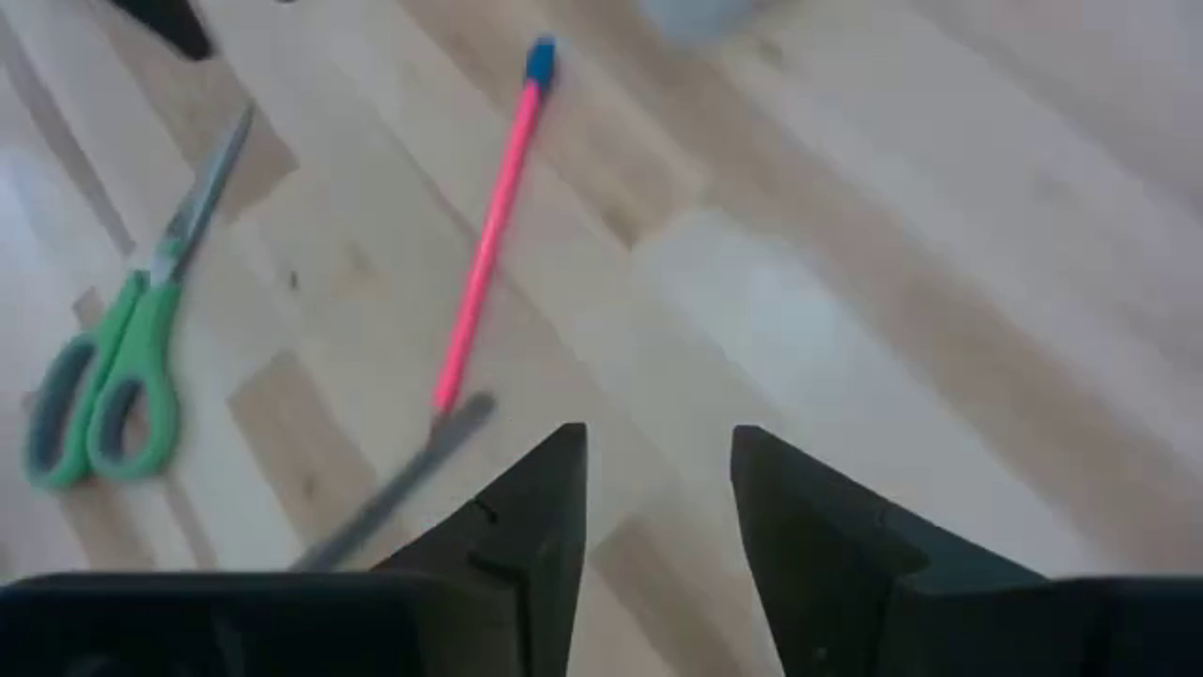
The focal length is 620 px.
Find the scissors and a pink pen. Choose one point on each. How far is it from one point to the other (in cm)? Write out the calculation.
Scissors: pixel (106, 369), depth ≈ 27.6 cm
Pink pen: pixel (540, 59), depth ≈ 27.2 cm
Offset in the image plane ≈ 24.1 cm
Depth offset = 27.6 - 27.2 = 0.4 cm
Total distance = sqrt(offset in the image plane^2 + depth offset^2) = sqrt(24.1^2 + 0.4^2) = 24.1 cm
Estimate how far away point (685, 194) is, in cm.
25.1
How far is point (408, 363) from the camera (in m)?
0.26
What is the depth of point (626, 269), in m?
0.25
